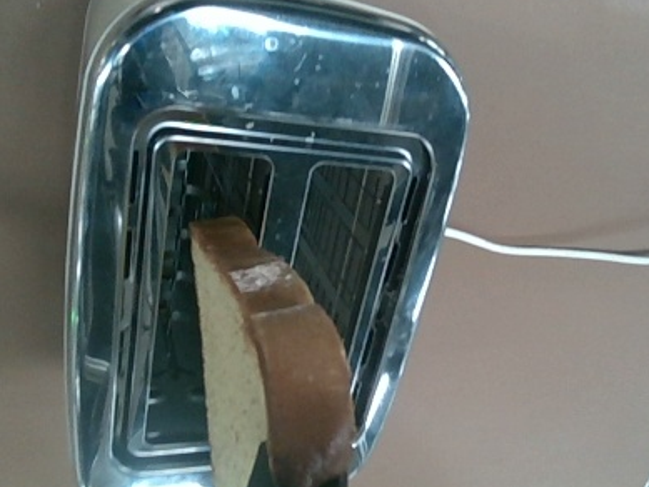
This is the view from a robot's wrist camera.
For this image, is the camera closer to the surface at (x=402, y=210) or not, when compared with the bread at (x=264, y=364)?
no
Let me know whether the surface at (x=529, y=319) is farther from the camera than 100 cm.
no
